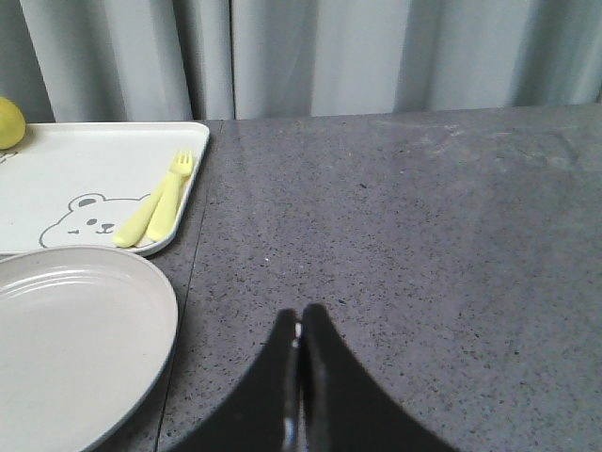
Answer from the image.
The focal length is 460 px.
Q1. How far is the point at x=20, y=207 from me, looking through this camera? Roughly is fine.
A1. Approximately 48 centimeters

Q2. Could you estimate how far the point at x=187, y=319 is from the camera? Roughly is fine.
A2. Approximately 36 centimeters

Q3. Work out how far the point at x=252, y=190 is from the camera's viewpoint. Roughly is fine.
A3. Approximately 50 centimeters

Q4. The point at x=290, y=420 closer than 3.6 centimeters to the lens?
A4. No

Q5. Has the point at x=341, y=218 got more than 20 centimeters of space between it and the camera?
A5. Yes

